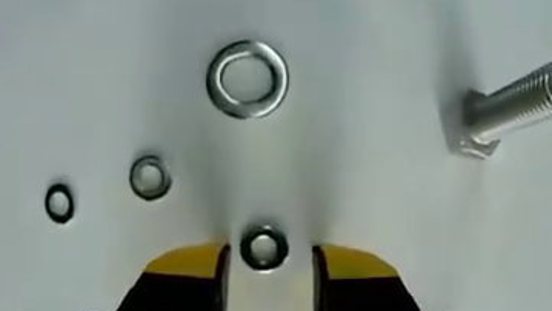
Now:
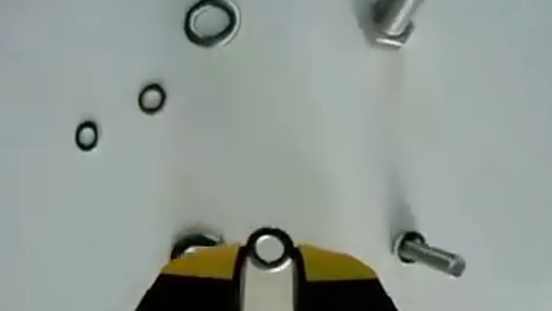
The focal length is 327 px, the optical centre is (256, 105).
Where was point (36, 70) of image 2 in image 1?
[8, 91]
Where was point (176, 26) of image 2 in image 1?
[194, 77]
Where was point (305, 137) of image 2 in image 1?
hidden
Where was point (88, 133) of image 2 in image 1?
[61, 200]
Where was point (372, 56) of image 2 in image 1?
[450, 164]
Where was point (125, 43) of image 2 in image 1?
[122, 85]
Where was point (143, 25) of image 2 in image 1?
[150, 63]
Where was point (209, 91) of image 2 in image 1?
[230, 184]
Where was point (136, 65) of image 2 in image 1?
[132, 121]
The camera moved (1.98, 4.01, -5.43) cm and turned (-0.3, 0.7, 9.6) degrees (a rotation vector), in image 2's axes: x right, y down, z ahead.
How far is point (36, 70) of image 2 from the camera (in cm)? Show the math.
Match in image 1: (8, 91)
Lens distortion: too large to triangulate
Depth ≈ 19.6 cm
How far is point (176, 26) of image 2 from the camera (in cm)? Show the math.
Match in image 1: (194, 77)
Lens distortion: small
With the camera's turn undone = (194, 77) rotated by (0.3, -0.7, -9.6) degrees = (186, 86)
Parallax in y = 86 - 26 = 60 px
Pixels from centre = 86 - 105 = -19 px
Depth = (focal length × move down - pixels from centre × move ahead) / parallax = (327 × 4.01 - (-19) × (-5.43)) / 60 = (1311.27 - 103.17) / 60 = 1208.1 / 60 = 20.1 cm
